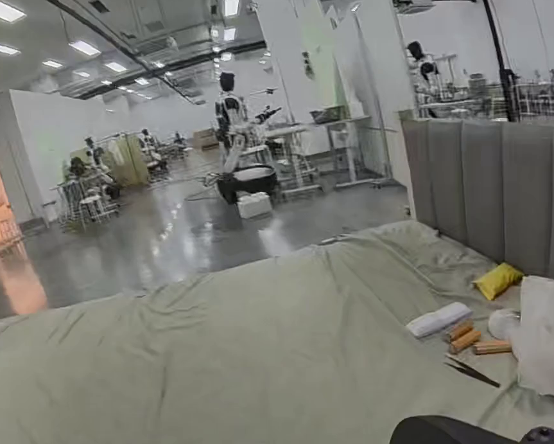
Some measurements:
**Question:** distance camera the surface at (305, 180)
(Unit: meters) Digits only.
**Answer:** 4.63

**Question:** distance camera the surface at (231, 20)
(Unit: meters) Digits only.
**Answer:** 7.14

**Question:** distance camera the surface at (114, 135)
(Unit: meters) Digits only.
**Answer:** 6.88

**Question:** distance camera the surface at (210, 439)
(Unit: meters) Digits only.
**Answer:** 0.53

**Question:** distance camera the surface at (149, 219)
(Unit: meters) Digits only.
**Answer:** 4.83

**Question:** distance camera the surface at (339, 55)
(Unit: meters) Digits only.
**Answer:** 3.95

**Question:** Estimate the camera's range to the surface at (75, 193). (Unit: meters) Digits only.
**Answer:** 5.99

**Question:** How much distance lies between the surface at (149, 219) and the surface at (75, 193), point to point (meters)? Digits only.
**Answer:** 2.30

